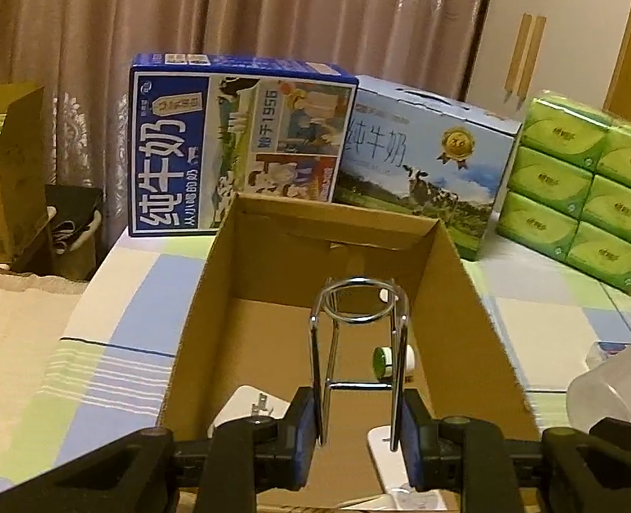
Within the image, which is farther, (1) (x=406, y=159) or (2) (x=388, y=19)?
(2) (x=388, y=19)

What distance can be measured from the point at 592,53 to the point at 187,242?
83.6 cm

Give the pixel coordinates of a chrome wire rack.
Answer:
[361, 344]

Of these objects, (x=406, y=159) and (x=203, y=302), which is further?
(x=406, y=159)

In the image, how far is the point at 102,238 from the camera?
167.4cm

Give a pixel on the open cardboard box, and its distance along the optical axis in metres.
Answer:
[460,330], 0.391 metres

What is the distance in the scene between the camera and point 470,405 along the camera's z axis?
0.343m

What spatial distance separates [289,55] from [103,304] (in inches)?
49.43

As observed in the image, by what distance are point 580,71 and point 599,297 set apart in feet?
1.635

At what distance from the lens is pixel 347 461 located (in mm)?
363

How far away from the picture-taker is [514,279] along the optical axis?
0.663 meters

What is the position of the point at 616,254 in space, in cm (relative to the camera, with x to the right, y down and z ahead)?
(47.8, -0.8, 65.9)

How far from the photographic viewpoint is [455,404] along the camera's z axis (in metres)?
0.373

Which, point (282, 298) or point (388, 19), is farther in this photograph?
point (388, 19)

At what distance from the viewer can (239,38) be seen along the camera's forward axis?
141.3cm

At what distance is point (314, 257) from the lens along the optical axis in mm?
501

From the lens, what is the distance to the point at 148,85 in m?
0.505

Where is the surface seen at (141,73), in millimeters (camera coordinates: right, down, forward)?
(-200, -208, 494)

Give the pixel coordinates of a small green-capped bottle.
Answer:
(388,362)

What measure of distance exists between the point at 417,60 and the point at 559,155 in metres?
0.988
